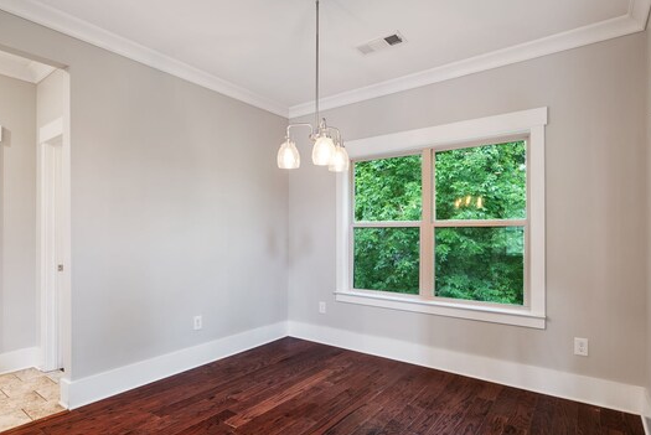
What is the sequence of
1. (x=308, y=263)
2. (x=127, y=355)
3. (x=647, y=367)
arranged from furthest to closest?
(x=308, y=263)
(x=127, y=355)
(x=647, y=367)

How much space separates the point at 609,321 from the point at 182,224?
346cm

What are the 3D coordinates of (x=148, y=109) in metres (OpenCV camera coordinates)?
(-1.47, -0.89, 3.06)

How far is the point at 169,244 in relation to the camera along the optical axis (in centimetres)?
317

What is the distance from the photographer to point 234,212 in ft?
12.3

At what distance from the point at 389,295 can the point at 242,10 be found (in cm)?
277

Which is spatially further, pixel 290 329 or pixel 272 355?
pixel 290 329

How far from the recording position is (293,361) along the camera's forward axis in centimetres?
346

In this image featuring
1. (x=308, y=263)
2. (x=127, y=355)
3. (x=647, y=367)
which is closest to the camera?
(x=647, y=367)

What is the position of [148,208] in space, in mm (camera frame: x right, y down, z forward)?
(-1477, -67, 3031)

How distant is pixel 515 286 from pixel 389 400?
142cm

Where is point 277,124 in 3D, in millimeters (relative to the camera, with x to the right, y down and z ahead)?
(-566, -1081, 4296)

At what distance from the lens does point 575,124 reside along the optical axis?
2702mm

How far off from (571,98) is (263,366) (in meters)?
3.38

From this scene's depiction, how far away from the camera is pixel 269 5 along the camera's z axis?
95.4 inches

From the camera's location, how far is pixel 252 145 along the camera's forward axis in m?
3.97

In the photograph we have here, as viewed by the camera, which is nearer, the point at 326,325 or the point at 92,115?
the point at 92,115

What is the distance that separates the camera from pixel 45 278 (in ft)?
11.2

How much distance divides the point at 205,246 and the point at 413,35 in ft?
8.33

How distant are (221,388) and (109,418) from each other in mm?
778

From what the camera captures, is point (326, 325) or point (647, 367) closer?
point (647, 367)

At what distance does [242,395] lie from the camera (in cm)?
274

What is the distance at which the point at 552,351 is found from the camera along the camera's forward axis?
2.72 metres
